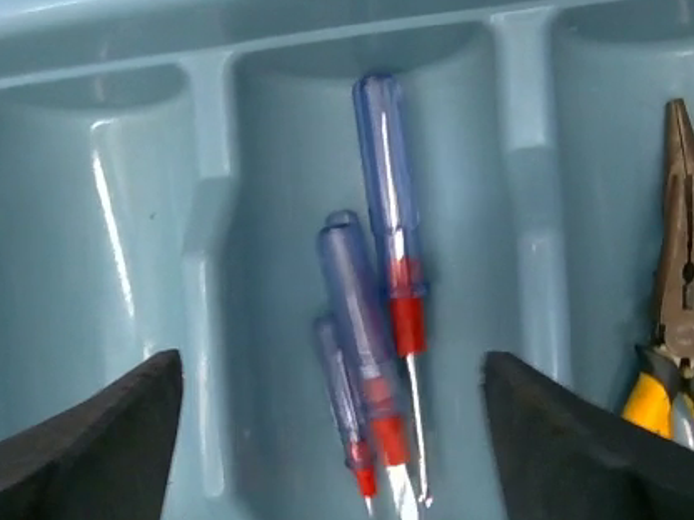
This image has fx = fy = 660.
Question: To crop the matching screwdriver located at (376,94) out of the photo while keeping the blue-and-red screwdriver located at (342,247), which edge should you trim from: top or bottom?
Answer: top

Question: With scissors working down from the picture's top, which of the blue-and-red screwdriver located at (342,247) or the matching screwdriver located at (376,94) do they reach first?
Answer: the matching screwdriver

